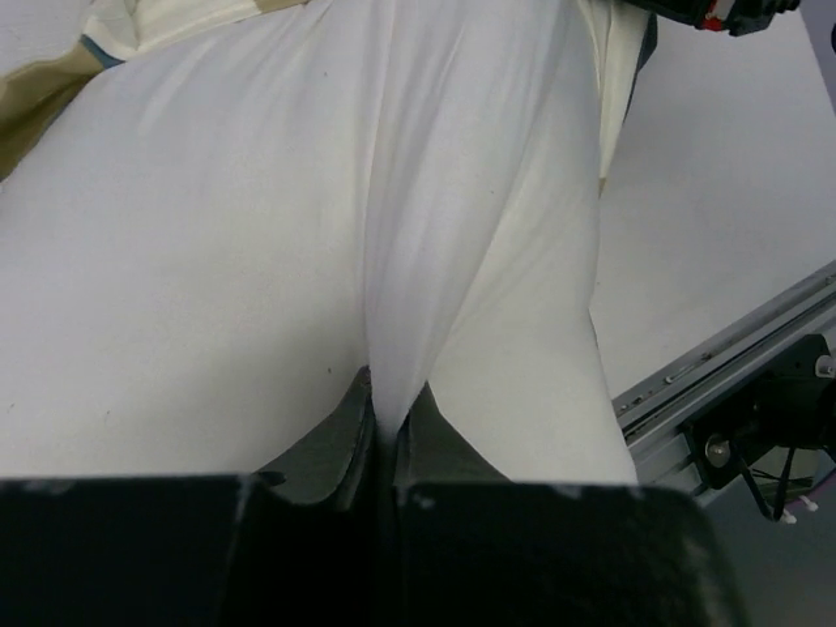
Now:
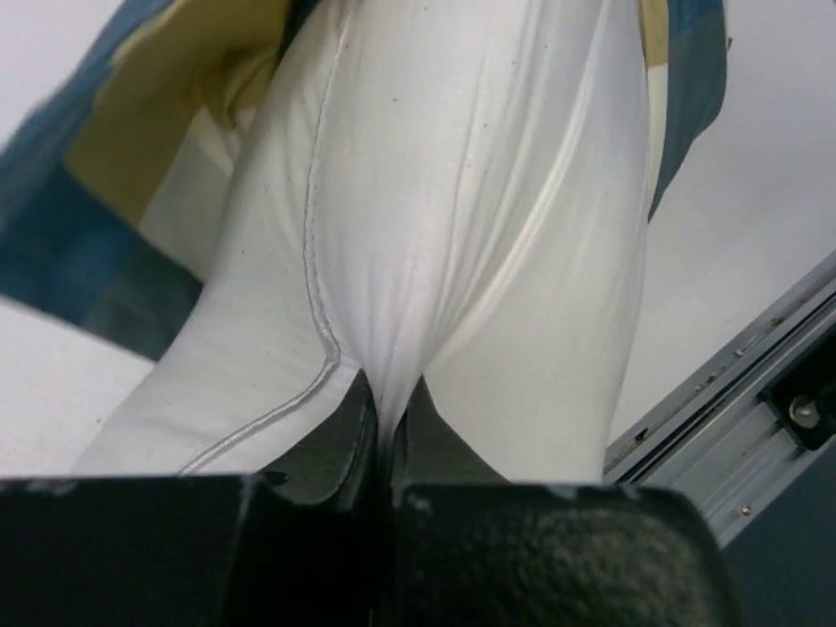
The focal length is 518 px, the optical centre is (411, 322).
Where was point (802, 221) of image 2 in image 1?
[747, 265]
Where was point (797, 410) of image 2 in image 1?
[711, 448]
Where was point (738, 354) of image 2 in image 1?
[667, 381]
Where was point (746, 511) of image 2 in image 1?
hidden
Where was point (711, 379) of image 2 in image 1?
[637, 401]
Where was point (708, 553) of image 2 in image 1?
on the gripper
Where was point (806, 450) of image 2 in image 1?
[709, 488]
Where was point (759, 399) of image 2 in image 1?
[679, 430]
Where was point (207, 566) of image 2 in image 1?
on the gripper
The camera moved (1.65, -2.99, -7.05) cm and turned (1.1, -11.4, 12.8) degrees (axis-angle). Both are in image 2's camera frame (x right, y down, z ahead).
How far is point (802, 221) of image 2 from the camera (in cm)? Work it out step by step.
Same point in image 1: (747, 265)
Lens distortion: too large to triangulate
Depth ≈ 49.1 cm
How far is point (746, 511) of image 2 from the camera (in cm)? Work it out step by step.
Same point in image 1: hidden, so can't triangulate
Depth ≈ 44.7 cm
